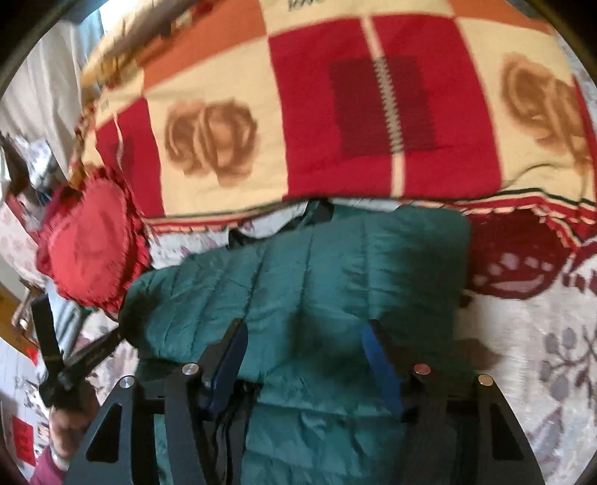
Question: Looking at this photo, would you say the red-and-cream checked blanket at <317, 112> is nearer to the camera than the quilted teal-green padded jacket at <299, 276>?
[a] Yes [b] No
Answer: [b] No

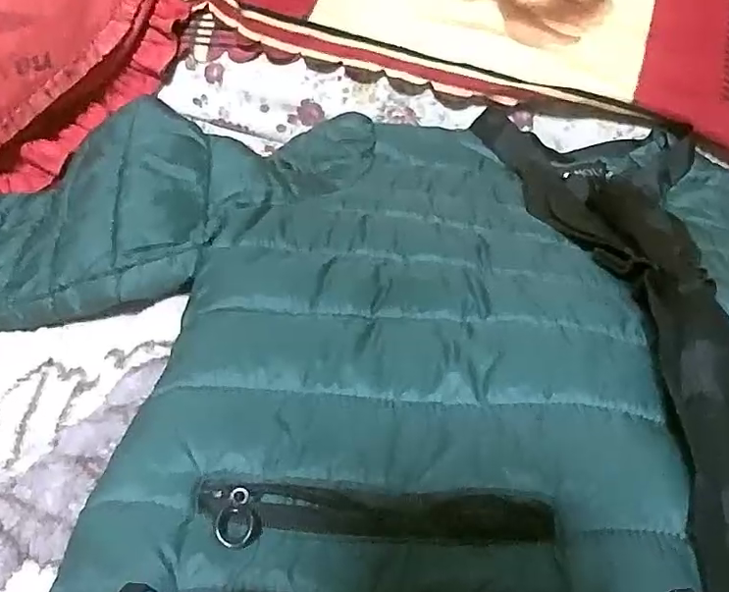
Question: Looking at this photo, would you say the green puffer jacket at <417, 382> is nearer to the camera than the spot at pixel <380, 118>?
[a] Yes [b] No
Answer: [a] Yes

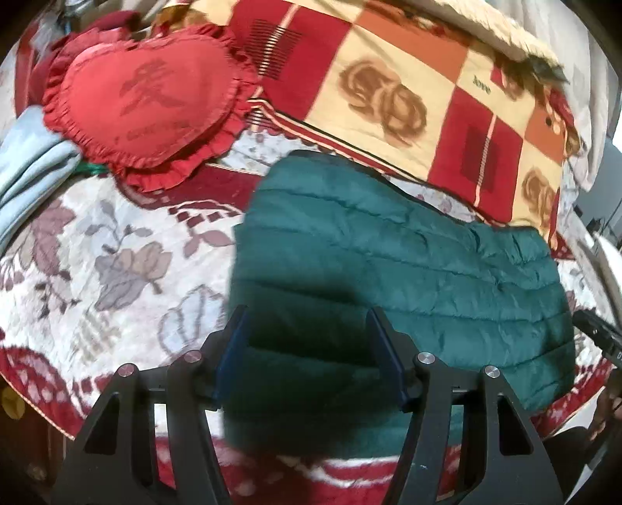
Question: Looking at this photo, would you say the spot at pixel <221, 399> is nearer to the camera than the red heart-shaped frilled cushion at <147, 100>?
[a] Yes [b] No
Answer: [a] Yes

